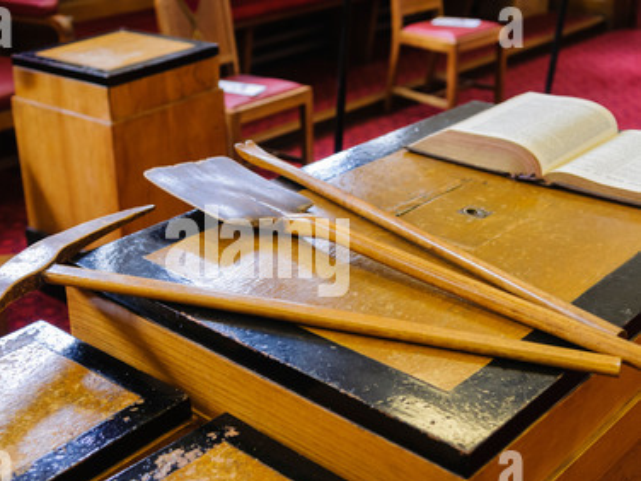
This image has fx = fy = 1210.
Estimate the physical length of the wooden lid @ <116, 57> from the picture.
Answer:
0.40 meters
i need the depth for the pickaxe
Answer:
1.33 meters
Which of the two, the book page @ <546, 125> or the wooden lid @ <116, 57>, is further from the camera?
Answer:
the wooden lid
